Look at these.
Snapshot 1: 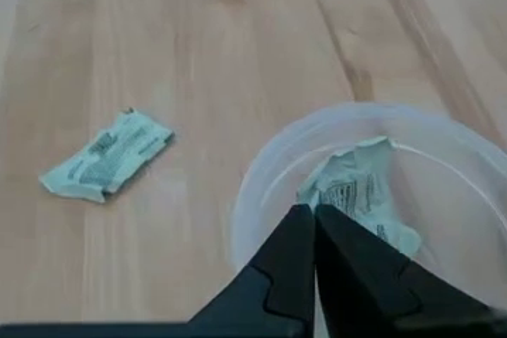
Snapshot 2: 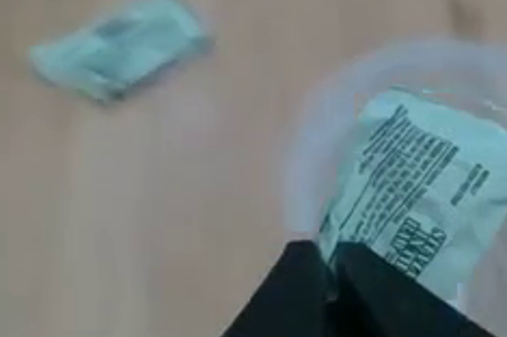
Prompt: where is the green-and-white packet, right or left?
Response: left

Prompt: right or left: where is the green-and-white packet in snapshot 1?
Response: left

